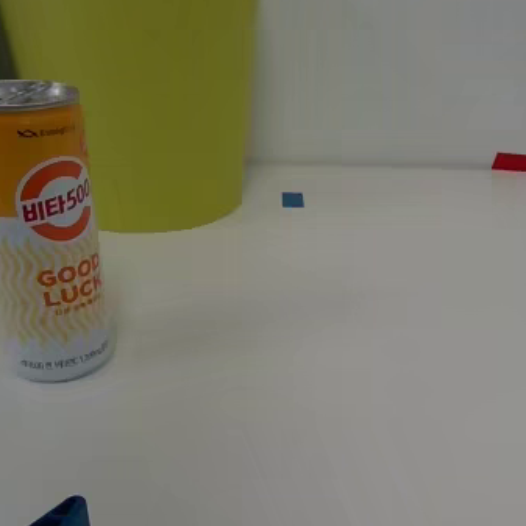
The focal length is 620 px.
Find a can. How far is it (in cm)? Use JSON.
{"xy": [24, 164], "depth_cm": 24.3}
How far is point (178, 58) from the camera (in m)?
0.403
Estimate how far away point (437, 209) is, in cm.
54.6
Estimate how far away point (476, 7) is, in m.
0.567
